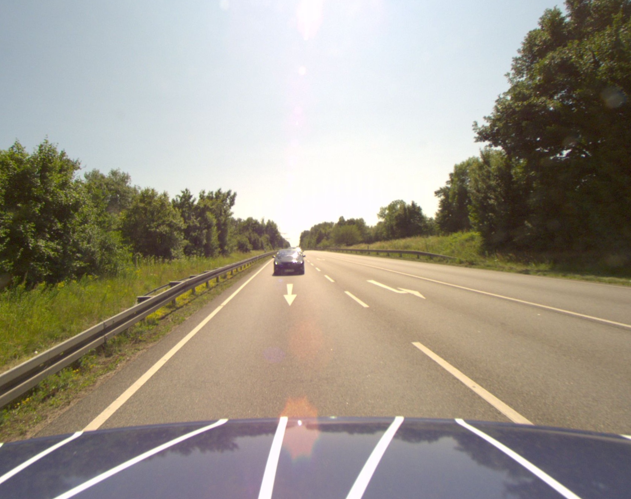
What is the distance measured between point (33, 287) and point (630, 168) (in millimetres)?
20698

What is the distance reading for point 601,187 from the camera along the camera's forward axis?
14577 millimetres

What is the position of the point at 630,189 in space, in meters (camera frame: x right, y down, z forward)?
(11.60, -2.23, 13.91)

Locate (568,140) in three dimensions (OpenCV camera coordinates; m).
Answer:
(11.45, -4.98, 16.81)

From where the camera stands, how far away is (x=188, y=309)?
9.00m

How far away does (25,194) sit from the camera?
9030mm

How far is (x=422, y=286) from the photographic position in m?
12.8

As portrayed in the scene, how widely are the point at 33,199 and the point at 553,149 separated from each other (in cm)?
2344

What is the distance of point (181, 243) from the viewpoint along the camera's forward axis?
22322 millimetres

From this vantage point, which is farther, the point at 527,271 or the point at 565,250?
the point at 565,250

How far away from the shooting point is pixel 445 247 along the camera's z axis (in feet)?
99.1

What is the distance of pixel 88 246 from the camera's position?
1147cm

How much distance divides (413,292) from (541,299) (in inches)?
128

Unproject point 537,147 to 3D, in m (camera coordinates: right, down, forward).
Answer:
(10.72, -4.97, 17.83)

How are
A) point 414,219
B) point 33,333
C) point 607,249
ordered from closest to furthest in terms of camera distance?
point 33,333
point 607,249
point 414,219

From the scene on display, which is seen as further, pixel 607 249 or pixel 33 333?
pixel 607 249

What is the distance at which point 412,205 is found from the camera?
249 feet

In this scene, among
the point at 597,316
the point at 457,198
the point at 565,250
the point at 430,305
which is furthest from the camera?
the point at 457,198

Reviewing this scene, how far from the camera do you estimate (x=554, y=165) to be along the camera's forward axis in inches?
709

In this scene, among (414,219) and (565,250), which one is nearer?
(565,250)

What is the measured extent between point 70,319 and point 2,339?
190cm

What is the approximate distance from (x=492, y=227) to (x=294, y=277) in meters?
14.5

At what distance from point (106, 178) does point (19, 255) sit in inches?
1904
